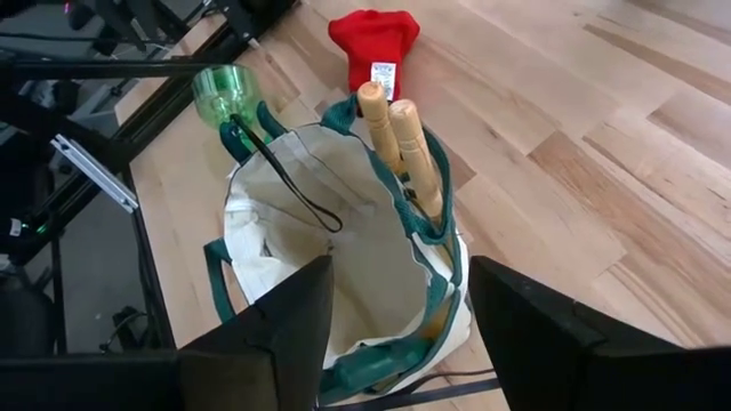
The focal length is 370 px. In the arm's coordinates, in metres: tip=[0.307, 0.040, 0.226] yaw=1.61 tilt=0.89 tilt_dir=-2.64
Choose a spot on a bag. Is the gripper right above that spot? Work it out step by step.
Bag: at (318, 201)
Where the gripper would land: (526, 330)
Error right in the image ≈ -0.164 m
Error up in the image ≈ 0.123 m
Image right, in the arm's axes = (cos(yaw), sin(yaw)) = (cos(1.61), sin(1.61)) = (-0.039, 0.999)
Image up, in the arm's axes = (-sin(yaw), cos(yaw)) = (-0.999, -0.039)
Move = error right × image right + error up × image up = -0.164 × (-0.039, 0.999) + 0.123 × (-0.999, -0.039) = (-0.116, -0.169) m
New position = tip + move = (0.307, 0.040) + (-0.116, -0.169) = (0.191, -0.129) m
Length of the move = √((-0.116)² + (-0.169)²) = 0.205 m
Lined up (within 0.02 m)? 0.205 ≥ 0.02, so no
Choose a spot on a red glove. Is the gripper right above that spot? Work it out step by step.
Red glove: at (374, 34)
Where the gripper would land: (526, 330)
Error right in the image ≈ -0.104 m
Error up in the image ≈ 0.317 m
Image right, in the arm's axes = (cos(yaw), sin(yaw)) = (cos(1.61), sin(1.61)) = (-0.039, 0.999)
Image up, in the arm's axes = (-sin(yaw), cos(yaw)) = (-0.999, -0.039)
Move = error right × image right + error up × image up = -0.104 × (-0.039, 0.999) + 0.317 × (-0.999, -0.039) = (-0.313, -0.116) m
New position = tip + move = (0.307, 0.040) + (-0.313, -0.116) = (-0.006, -0.076) m
Length of the move = √((-0.313)² + (-0.116)²) = 0.334 m
Lined up (within 0.02 m)? 0.334 ≥ 0.02, so no
